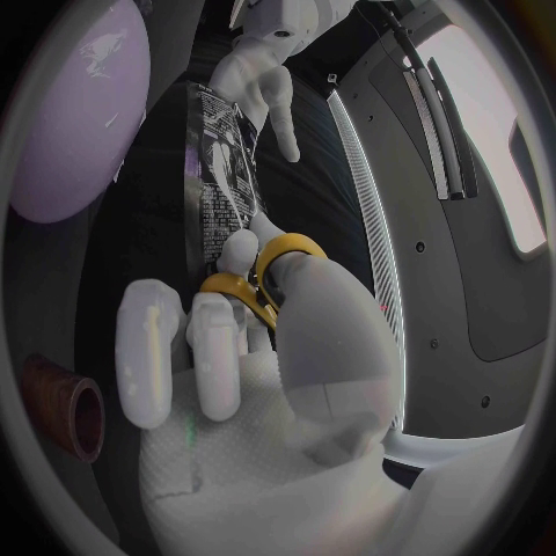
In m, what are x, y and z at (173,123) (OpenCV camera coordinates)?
(-0.541, -0.665, 0.579)

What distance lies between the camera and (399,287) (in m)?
1.054

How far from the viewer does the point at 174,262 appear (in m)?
0.511

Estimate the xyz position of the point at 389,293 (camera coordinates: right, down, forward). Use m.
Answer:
(0.997, 0.113, 1.122)

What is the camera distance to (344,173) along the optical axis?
142.0 centimetres

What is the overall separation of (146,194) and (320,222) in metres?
0.992

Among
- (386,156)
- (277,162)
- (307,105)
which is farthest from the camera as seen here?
(307,105)

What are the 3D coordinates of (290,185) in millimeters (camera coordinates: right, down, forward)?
(106, -465, 926)

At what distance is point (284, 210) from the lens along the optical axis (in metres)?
0.856

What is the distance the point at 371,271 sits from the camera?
4.173 ft

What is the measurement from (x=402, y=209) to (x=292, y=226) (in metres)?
1.062

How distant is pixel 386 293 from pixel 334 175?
975 millimetres

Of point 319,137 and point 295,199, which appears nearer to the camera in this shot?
point 295,199

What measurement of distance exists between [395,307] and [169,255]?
153.1cm

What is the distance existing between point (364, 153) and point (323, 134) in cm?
48.5

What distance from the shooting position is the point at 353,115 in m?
1.472

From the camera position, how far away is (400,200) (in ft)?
3.467

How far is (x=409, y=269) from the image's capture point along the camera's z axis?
98.7 centimetres

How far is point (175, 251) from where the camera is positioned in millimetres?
519

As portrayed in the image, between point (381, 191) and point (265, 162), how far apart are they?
1156mm

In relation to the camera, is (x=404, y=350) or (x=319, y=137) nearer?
(x=404, y=350)

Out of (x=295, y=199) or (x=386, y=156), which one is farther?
(x=386, y=156)

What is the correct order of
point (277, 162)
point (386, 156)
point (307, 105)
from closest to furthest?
1. point (277, 162)
2. point (386, 156)
3. point (307, 105)
